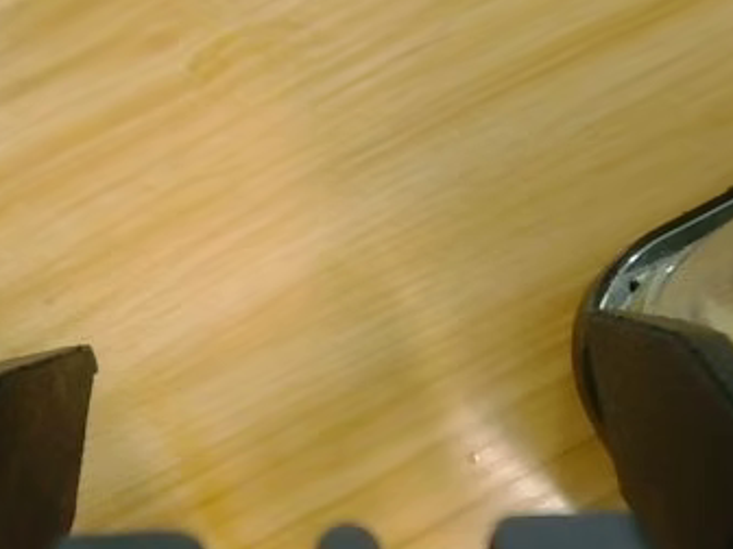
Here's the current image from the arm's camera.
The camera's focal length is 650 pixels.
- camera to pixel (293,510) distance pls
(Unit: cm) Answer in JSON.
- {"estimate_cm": 15.4}
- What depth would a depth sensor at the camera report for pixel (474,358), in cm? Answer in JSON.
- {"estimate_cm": 16.7}
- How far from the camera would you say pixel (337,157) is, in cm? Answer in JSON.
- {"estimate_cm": 17.6}
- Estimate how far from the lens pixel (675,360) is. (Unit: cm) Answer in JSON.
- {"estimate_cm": 9.6}
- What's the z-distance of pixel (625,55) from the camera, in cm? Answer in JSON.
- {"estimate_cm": 18.9}
